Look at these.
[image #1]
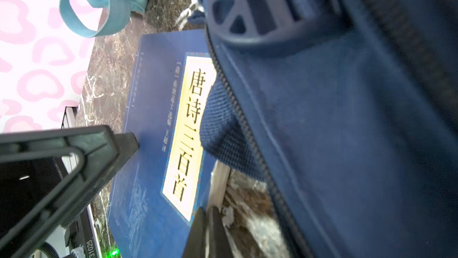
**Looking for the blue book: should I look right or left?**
left

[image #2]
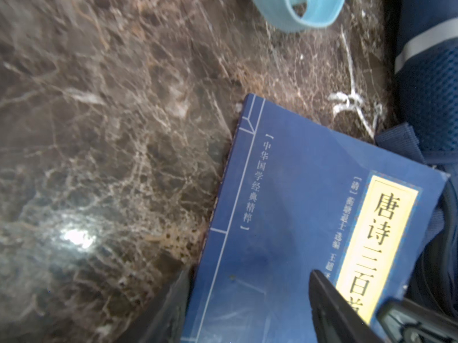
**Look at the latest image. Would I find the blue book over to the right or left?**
right

